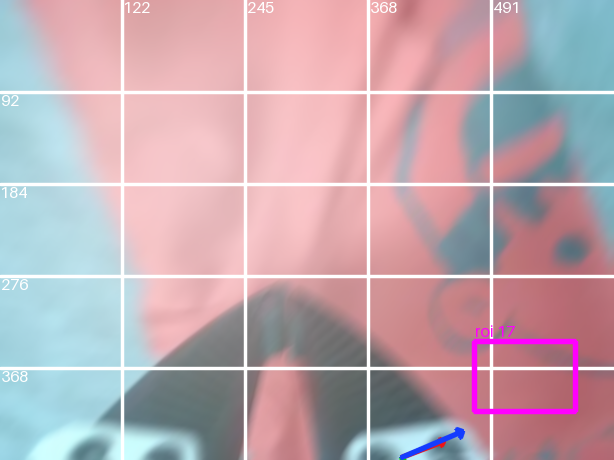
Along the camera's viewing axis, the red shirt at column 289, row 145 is 13.2 cm out.
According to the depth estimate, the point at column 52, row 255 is 14.2 cm from the camera.
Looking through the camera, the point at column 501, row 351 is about 15.9 cm away.
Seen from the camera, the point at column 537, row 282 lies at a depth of 15.1 cm.
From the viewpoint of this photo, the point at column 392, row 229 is 14.3 cm away.
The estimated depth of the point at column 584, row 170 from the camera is 14.0 cm.
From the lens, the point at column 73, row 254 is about 14.3 cm away.
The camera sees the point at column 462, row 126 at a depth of 13.3 cm.
